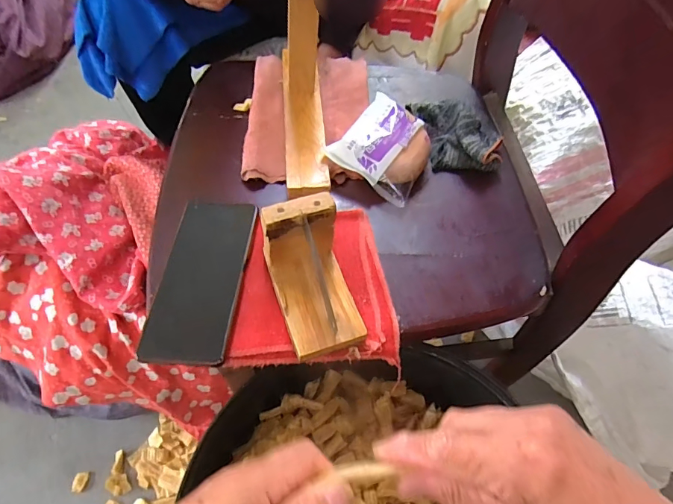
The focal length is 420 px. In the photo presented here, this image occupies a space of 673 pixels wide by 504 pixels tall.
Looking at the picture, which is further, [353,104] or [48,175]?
[48,175]

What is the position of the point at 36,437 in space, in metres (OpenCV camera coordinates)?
(-0.509, 0.315, 0.721)

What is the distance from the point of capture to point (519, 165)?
1.684 feet

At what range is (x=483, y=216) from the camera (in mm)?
454

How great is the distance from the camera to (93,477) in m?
0.695

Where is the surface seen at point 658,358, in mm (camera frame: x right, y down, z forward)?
(391, 129, 515)

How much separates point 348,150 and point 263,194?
0.346ft

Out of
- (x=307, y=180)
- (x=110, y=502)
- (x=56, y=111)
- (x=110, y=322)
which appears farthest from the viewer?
(x=56, y=111)

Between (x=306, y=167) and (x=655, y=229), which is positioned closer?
(x=655, y=229)

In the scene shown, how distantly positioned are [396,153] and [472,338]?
517 mm

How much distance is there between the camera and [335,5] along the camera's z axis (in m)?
0.723

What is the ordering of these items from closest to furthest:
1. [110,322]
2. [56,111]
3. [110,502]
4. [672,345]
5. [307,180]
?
[307,180] < [672,345] < [110,322] < [110,502] < [56,111]

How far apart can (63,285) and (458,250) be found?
1.752 feet

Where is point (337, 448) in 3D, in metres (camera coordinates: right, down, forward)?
(0.001, 0.195, 0.421)

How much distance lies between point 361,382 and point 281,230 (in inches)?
8.55

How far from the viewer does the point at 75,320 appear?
590 millimetres

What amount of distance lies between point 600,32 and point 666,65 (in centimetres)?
9.2

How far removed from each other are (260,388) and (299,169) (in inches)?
9.12

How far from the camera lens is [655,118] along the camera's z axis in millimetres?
312

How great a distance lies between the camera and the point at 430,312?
0.387m

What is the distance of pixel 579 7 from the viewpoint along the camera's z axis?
40.6 centimetres

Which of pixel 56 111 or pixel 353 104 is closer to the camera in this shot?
pixel 353 104

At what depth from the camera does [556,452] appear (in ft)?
0.671
